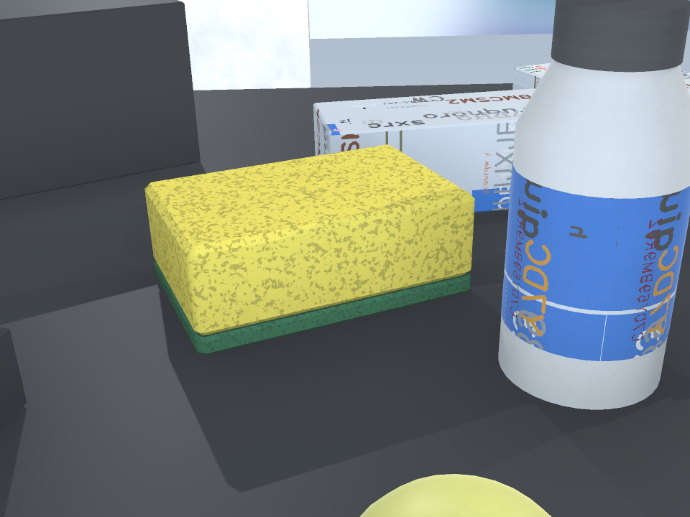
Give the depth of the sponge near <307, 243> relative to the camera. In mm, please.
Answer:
237mm
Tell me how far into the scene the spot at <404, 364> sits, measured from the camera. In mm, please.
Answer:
232mm
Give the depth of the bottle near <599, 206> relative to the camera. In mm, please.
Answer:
187mm
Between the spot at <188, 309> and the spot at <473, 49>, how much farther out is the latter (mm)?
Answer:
4084mm
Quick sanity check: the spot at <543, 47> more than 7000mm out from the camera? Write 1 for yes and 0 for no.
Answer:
0
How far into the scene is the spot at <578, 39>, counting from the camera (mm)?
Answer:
183mm
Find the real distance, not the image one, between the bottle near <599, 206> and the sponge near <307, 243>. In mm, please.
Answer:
86mm
